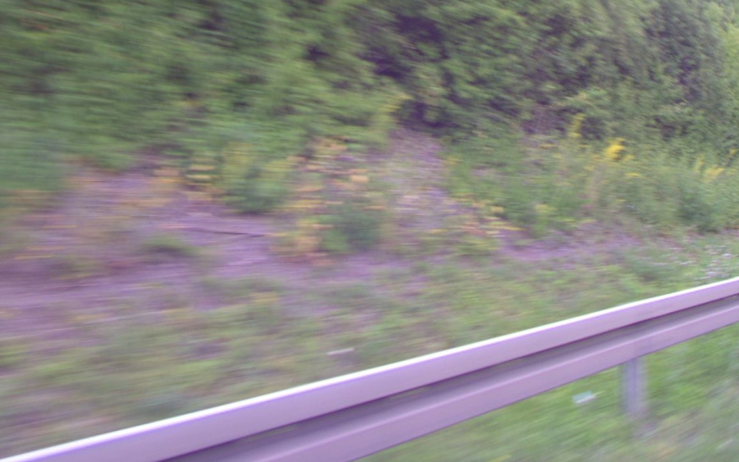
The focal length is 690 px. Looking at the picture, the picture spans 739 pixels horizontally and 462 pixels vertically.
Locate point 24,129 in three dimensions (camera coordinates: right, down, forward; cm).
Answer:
(-301, -85, 594)

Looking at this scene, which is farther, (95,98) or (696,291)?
(696,291)

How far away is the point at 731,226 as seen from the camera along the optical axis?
39.9 ft

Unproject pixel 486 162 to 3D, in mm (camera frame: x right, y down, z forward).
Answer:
(1543, -883, 9060)

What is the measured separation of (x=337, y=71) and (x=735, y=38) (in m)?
13.3

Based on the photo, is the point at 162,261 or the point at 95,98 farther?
the point at 95,98

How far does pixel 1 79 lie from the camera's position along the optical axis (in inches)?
227

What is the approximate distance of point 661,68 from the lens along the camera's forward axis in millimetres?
13296

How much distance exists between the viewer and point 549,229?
8.72 metres

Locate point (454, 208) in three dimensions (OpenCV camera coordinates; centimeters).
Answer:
(99, -26, 810)

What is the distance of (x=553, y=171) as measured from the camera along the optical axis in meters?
9.29

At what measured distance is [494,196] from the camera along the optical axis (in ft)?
28.1

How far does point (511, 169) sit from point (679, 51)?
23.1ft

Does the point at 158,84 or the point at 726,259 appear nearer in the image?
the point at 158,84

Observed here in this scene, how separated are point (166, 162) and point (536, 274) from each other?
3.96m

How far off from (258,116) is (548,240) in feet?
12.5

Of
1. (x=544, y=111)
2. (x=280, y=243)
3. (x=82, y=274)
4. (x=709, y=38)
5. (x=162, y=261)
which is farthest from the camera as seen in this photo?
(x=709, y=38)

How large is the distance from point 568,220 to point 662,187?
355 cm

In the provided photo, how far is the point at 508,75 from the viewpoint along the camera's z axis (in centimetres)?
1029

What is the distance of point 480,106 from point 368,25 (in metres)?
2.70

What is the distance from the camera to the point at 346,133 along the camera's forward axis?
8450 millimetres

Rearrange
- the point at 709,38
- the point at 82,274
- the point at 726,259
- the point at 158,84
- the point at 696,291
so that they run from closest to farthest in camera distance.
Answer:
the point at 82,274, the point at 158,84, the point at 696,291, the point at 726,259, the point at 709,38

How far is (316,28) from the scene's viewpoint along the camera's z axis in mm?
8102
